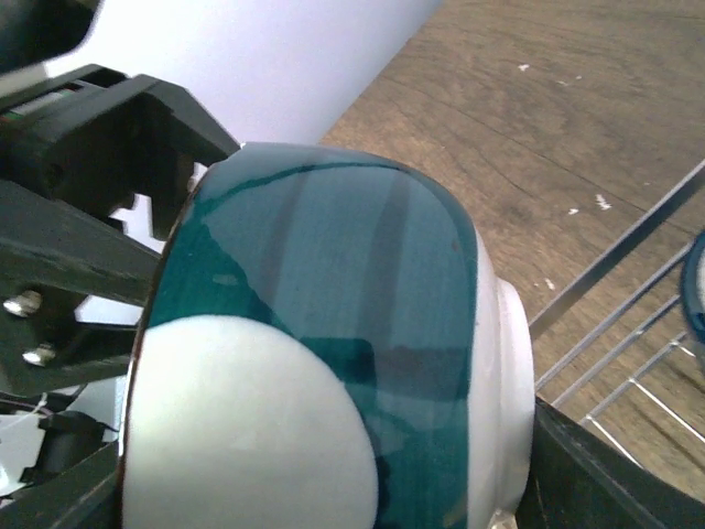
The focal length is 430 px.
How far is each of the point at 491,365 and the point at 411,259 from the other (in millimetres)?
21

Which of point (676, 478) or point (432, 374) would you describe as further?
point (676, 478)

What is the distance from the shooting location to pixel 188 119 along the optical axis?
156 millimetres

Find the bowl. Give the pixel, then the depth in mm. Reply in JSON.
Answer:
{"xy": [331, 364], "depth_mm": 58}

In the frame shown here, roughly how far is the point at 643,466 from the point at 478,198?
23.2cm

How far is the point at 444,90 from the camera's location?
483 mm

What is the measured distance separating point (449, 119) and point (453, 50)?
0.367ft

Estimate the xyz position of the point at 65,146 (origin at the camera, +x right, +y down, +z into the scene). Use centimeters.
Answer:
(-8.3, -3.4, 12.4)

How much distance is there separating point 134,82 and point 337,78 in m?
0.531

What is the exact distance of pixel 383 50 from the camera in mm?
641

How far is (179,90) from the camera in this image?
0.163 meters

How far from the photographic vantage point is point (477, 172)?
0.399 m

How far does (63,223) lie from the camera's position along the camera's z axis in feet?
0.341

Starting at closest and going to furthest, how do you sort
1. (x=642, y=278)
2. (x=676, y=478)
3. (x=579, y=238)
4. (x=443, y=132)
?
(x=676, y=478) → (x=642, y=278) → (x=579, y=238) → (x=443, y=132)

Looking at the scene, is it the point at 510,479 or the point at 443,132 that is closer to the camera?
the point at 510,479

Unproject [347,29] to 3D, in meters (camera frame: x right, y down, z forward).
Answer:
(-0.004, -0.332, 0.603)

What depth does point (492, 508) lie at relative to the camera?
68 mm

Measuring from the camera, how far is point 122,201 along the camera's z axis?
17.2 cm
